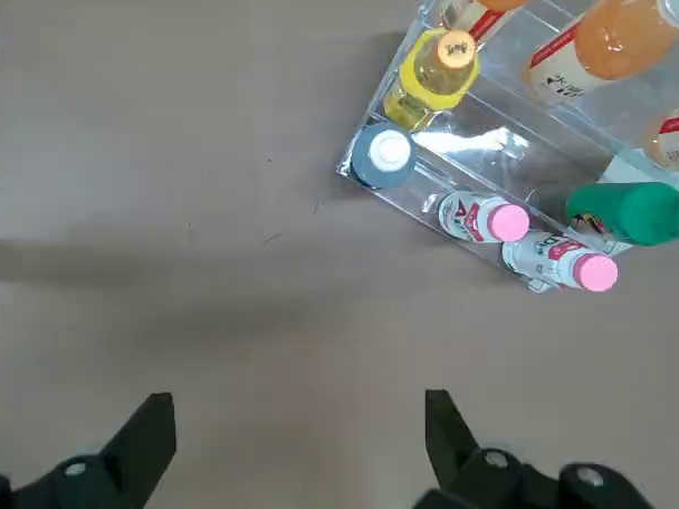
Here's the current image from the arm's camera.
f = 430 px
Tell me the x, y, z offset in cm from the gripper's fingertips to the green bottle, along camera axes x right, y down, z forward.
(31.6, -8.3, 26.2)
